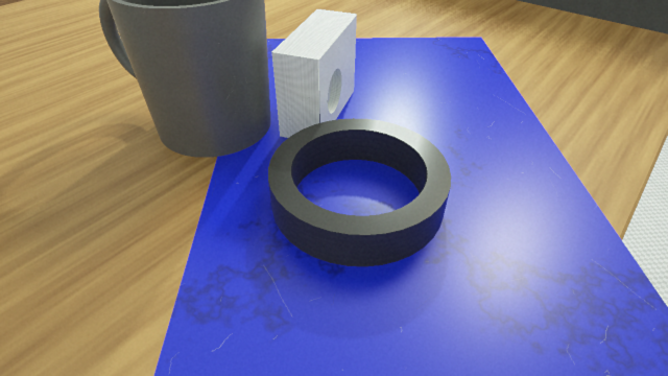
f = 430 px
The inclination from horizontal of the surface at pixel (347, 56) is 90 deg.
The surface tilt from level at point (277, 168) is 0 deg.
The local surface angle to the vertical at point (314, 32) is 90 deg.
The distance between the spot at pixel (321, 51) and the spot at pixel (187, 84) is 8cm.
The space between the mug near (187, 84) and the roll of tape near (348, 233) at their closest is 4cm.
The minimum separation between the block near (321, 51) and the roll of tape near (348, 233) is 1cm.
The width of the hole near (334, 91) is 3cm.
